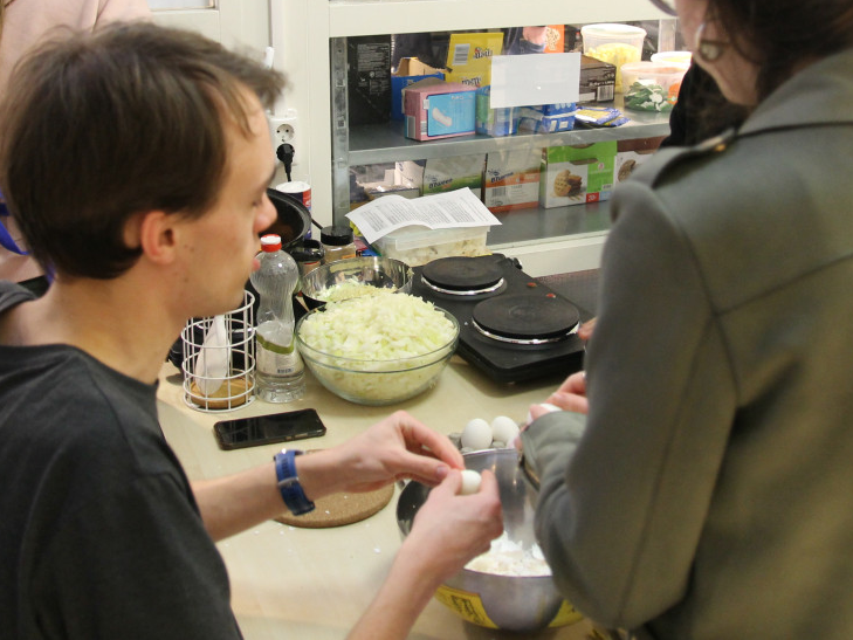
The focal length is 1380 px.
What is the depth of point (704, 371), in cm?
120.2
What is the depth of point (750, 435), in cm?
122.5
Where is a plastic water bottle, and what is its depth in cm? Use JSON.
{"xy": [276, 325], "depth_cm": 216.6}
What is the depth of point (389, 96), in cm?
293.5
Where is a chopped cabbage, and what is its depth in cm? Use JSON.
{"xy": [377, 346], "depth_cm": 205.4}
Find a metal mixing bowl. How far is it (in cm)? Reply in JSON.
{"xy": [495, 586], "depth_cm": 154.9}
